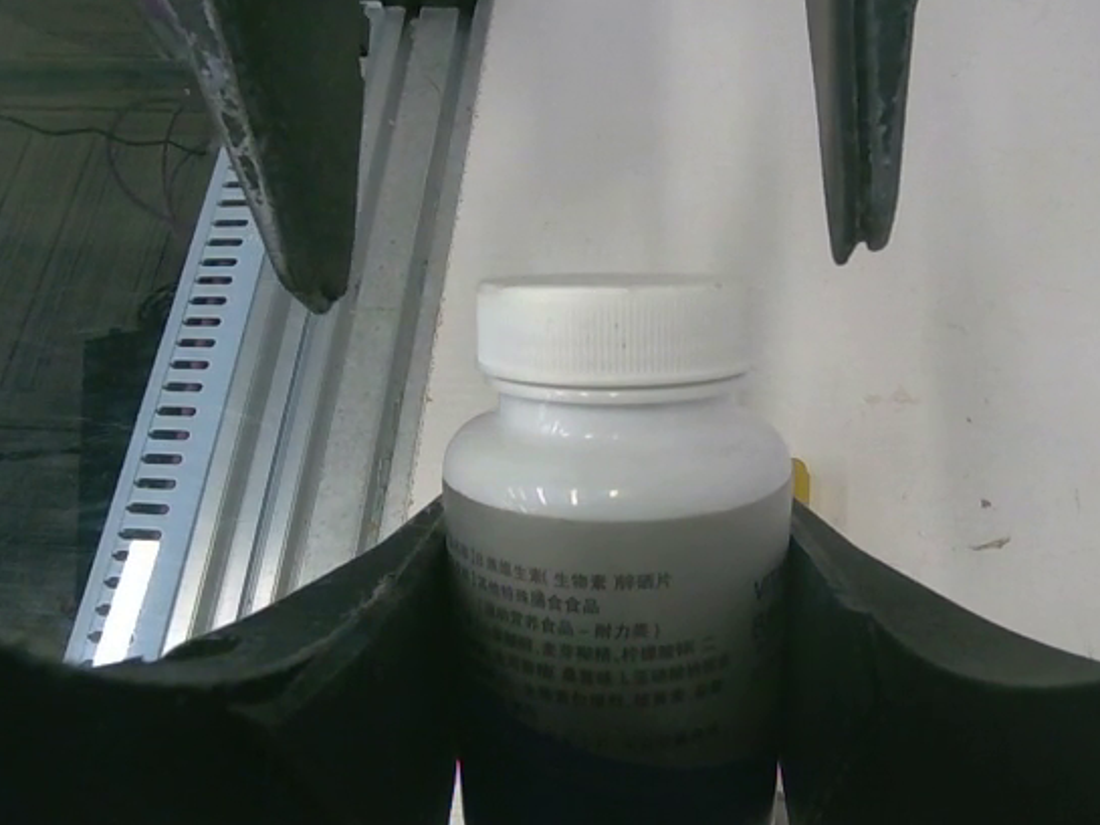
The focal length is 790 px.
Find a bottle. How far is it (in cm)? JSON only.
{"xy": [618, 501], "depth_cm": 9.2}
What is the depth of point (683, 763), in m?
0.100
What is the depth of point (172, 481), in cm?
32.8
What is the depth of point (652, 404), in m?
0.096
